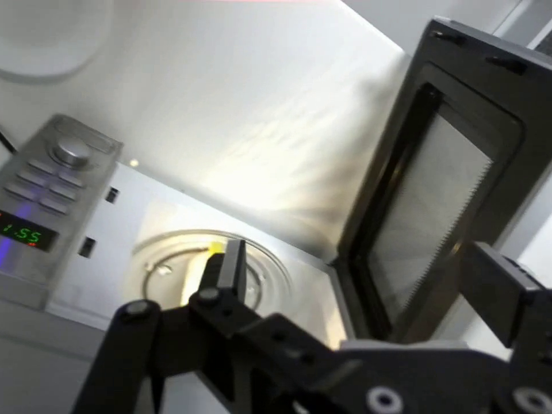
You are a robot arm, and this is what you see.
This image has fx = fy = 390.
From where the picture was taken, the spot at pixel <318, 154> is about fifty-two centimetres away.
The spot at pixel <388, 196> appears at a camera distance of fifty centimetres.
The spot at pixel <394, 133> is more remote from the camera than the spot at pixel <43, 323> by eighteen centimetres.
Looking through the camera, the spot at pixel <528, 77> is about thirty centimetres away.
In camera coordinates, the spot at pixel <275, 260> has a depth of fifty-five centimetres.
